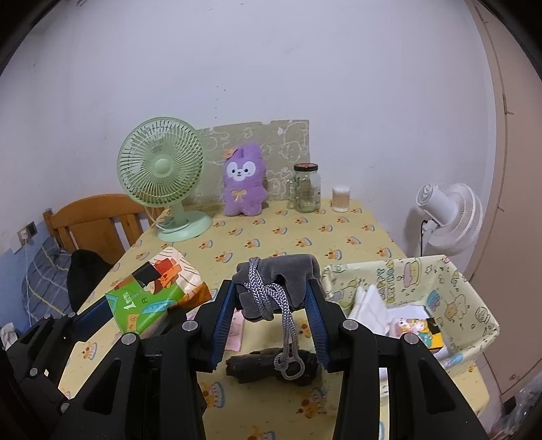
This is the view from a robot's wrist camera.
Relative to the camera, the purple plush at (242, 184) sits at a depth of 60 centimeters.
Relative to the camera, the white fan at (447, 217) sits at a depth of 54 centimeters.
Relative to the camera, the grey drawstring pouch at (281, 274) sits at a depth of 11 centimeters.
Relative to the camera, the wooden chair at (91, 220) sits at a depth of 73 centimeters.
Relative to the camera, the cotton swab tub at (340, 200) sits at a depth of 60 centimeters.
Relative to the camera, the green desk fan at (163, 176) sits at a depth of 41 centimeters.
